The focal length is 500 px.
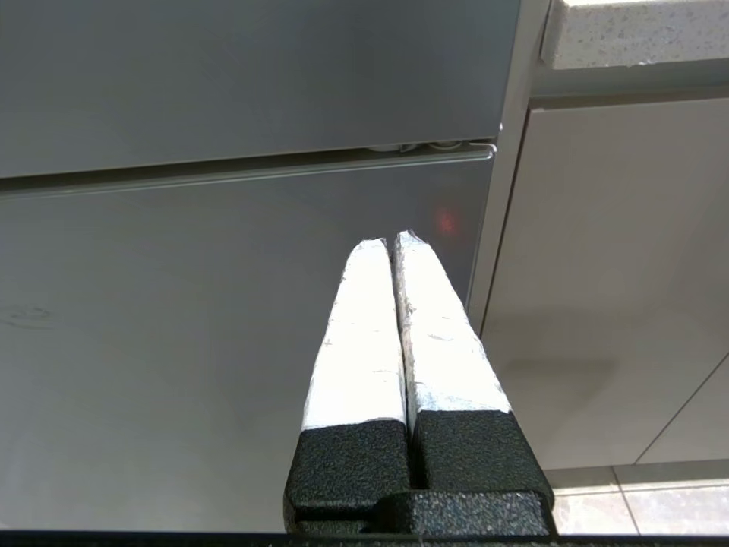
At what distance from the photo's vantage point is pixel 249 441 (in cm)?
55.2

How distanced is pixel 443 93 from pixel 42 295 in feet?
1.031

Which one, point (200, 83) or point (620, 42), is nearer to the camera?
point (200, 83)

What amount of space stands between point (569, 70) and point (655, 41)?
5.2cm

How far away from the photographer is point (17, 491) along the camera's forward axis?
0.622m

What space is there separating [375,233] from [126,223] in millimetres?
161

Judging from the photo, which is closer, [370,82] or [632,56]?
[370,82]

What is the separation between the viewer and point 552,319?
1.826 feet

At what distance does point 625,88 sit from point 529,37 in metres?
0.097

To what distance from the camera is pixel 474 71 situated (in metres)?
0.262

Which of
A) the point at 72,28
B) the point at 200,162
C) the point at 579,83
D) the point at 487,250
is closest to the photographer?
the point at 72,28

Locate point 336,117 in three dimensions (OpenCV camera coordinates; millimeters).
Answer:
(-16, -85, 273)

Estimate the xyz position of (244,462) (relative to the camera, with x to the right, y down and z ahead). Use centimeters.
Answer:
(-14.6, 22.9, 59.4)

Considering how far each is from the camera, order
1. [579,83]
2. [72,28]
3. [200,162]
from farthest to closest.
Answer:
[579,83] → [200,162] → [72,28]

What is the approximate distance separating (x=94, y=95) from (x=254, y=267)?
0.145 meters

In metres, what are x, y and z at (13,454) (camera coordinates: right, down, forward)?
(-0.397, 0.205, 0.538)

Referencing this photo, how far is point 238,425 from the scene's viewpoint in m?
0.523

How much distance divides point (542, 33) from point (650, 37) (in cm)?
6.8

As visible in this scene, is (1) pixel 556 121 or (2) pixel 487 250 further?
(2) pixel 487 250

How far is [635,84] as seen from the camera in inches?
14.47

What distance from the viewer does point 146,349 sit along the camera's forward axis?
0.412 metres

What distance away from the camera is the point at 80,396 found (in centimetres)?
46.0

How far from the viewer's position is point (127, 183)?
0.295 m
